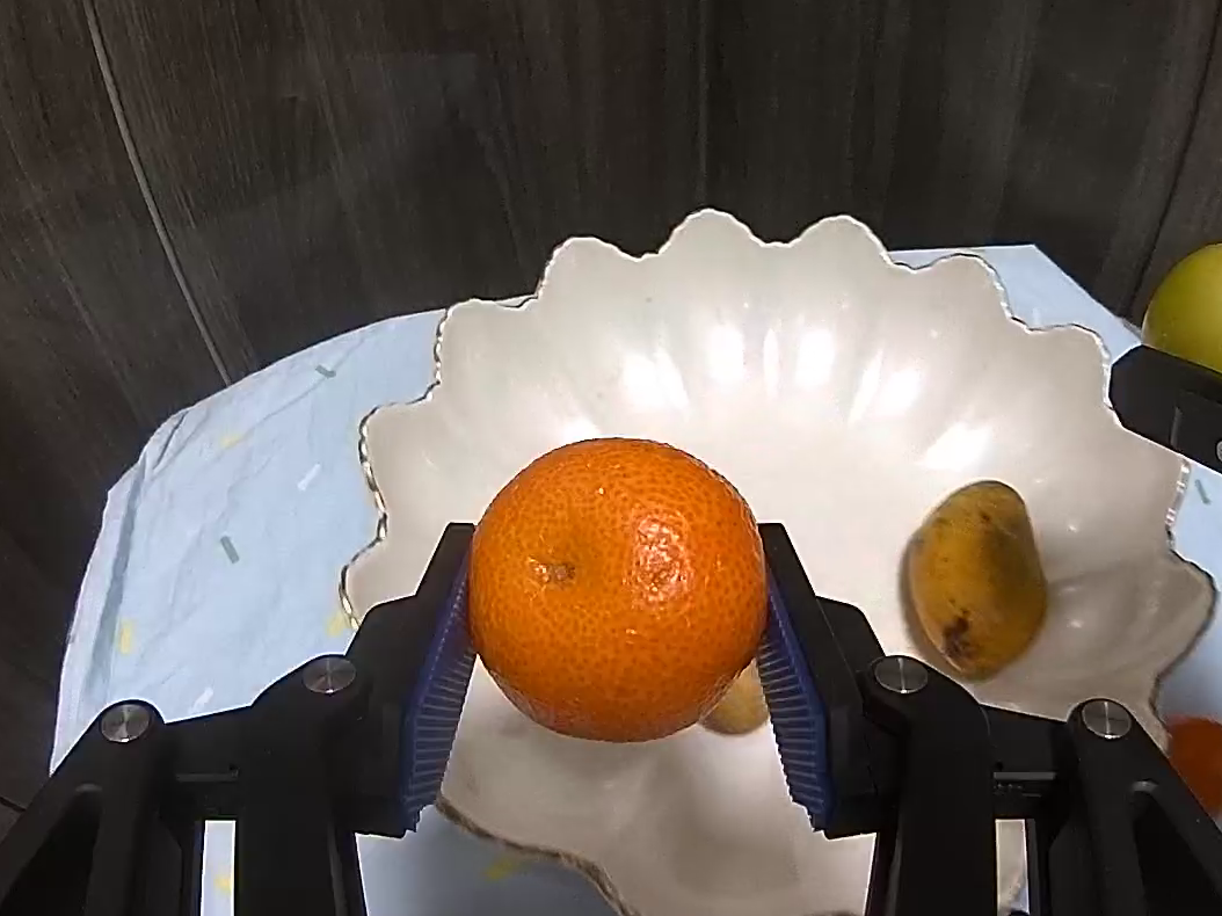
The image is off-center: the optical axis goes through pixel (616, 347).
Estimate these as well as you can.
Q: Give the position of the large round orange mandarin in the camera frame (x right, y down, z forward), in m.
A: 0.001, 0.031, 0.086
